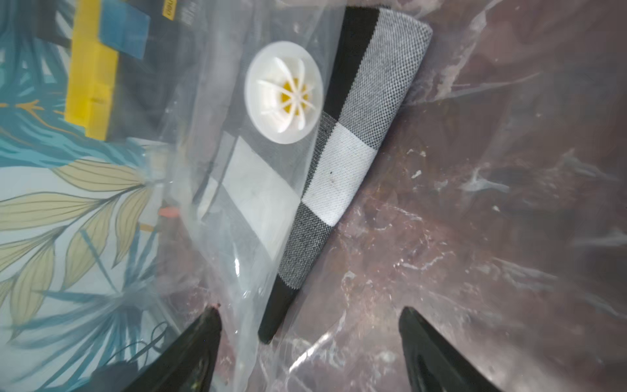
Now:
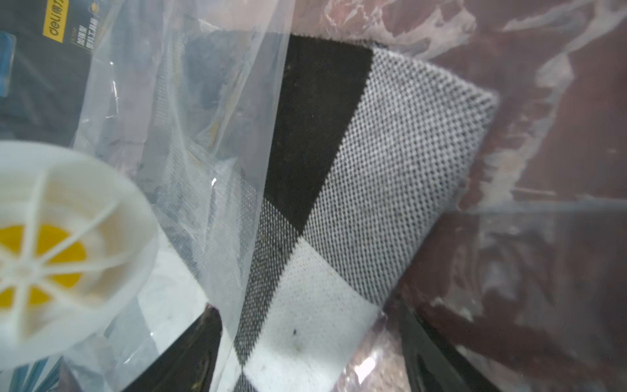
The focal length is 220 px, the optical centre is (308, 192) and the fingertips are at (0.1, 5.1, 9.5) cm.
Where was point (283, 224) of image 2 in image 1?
[328, 118]
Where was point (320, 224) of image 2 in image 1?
[347, 111]
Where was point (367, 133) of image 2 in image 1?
[373, 54]
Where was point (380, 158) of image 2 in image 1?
[378, 66]
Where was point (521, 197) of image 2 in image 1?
[455, 89]
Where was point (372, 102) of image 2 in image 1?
[377, 37]
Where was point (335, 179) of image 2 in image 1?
[356, 84]
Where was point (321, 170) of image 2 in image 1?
[350, 81]
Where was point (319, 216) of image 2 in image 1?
[347, 107]
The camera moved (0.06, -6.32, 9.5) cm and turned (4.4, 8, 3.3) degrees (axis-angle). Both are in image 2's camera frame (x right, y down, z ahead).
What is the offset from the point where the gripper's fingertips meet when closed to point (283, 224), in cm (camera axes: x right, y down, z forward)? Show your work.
Same point in image 1: (328, 118)
Lens distortion: small, but non-square pixels can throw off triangulation
Depth by eye ≈ 13.0 cm
Right of the camera = (x - centre x) × depth / focal length = (283 - 308) × 13.0 / 220 = -1.5 cm
Down from the camera = (y - centre y) × depth / focal length = (224 - 192) × 13.0 / 220 = 1.9 cm
From the fingertips = (right, down, depth) - fingertips = (-1.5, 1.9, 13.0) - (0.1, 5.1, 9.5) = (-1.6, -3.2, 3.5) cm
Between the fingers? no
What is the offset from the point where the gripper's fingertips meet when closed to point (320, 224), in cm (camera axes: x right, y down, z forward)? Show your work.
Same point in image 1: (347, 111)
Lens distortion: small, but non-square pixels can throw off triangulation
Depth by eye ≈ 11.5 cm
Right of the camera = (x - centre x) × depth / focal length = (320 - 308) × 11.5 / 220 = 0.6 cm
Down from the camera = (y - centre y) × depth / focal length = (224 - 192) × 11.5 / 220 = 1.7 cm
From the fingertips = (right, down, depth) - fingertips = (0.6, 1.7, 11.5) - (0.1, 5.1, 9.5) = (0.5, -3.4, 2.0) cm
Between the fingers? no
